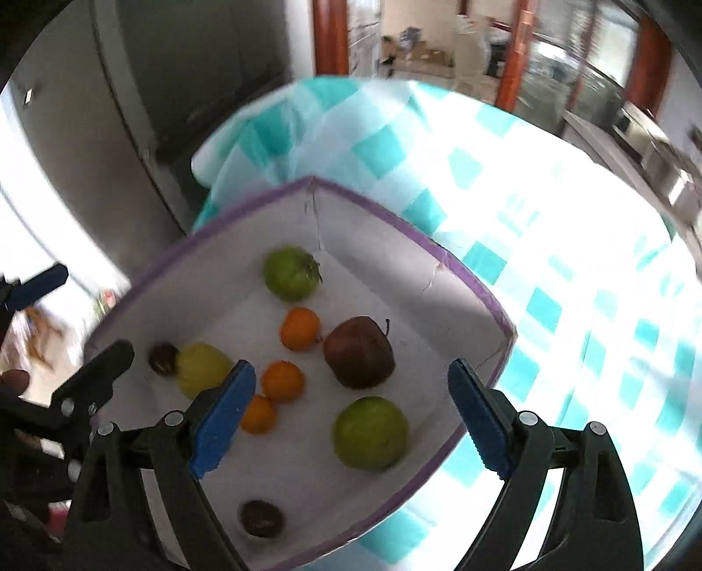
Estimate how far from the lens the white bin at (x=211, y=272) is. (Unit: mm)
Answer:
270
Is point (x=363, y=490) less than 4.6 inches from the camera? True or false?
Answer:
false
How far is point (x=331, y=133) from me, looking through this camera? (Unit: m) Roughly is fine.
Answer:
0.28
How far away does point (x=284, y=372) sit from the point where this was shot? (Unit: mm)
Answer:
247
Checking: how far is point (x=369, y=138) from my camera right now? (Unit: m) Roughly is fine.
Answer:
0.31
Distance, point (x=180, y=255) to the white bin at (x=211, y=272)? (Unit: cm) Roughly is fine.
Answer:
4
